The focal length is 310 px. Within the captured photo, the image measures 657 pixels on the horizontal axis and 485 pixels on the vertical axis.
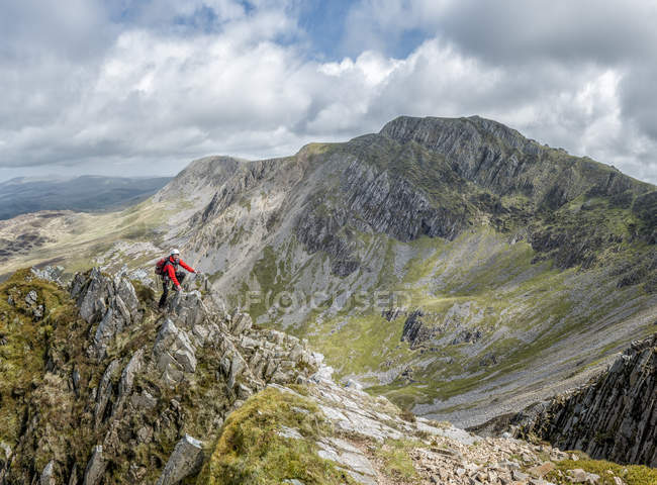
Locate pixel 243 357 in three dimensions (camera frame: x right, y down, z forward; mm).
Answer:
(-7199, 9669, 26172)

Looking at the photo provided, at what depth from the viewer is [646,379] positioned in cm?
3328

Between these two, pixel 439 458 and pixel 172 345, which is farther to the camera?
pixel 172 345

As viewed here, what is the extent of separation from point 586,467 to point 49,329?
39.0m

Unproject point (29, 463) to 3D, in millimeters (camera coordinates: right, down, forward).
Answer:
(-20816, 15392, 21641)

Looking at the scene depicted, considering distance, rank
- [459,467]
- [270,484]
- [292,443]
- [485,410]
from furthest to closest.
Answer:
[485,410] > [459,467] > [292,443] > [270,484]

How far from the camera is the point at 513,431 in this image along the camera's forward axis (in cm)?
4209

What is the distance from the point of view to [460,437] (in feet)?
84.9

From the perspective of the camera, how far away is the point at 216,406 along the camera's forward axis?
2191 cm

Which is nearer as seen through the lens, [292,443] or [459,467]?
[292,443]

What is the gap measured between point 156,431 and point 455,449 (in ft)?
63.7

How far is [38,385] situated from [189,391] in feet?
42.8

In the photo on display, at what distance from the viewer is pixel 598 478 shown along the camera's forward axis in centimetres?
1306

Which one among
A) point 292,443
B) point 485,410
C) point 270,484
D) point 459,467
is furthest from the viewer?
point 485,410

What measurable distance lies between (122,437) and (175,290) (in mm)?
11650

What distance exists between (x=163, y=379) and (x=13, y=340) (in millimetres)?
16223

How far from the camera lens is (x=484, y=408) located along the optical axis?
78375mm

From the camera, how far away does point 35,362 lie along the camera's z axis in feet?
85.4

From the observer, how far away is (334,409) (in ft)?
70.1

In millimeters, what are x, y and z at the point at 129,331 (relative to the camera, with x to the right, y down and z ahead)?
(-16621, 7486, 25984)

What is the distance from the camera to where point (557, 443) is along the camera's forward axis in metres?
36.6

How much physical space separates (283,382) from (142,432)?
33.1 feet

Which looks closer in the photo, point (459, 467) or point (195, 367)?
point (459, 467)
